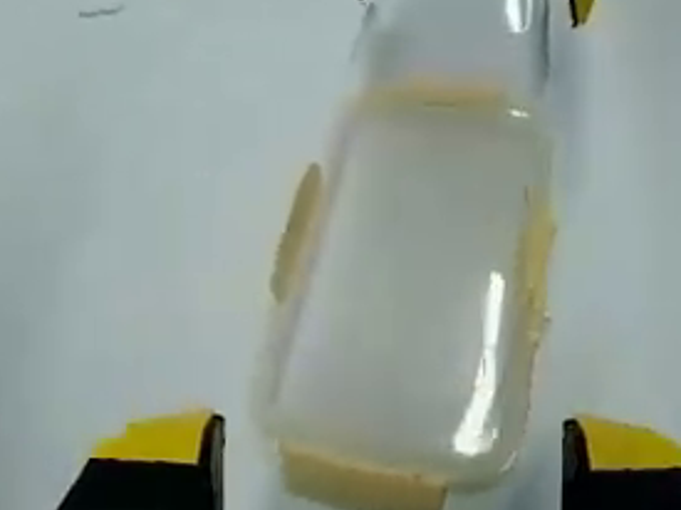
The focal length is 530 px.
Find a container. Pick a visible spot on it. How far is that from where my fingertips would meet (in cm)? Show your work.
Where the fingertips would meet: pixel (385, 382), depth ≈ 12.4 cm
Container: pixel (417, 241), depth ≈ 23.3 cm
Forward = object depth - fingertip depth = 23.3 - 12.4 = 10.9 cm
Right of the fingertips ≈ 1.2 cm
Down from the fingertips ≈ -2.3 cm
Distance = √(forward² + right² + down²) = √(10.9² + 1.2² + (-2.3)²) = 11.2 cm
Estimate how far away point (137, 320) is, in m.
0.226
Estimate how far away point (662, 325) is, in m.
0.197
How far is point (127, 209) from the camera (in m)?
0.262
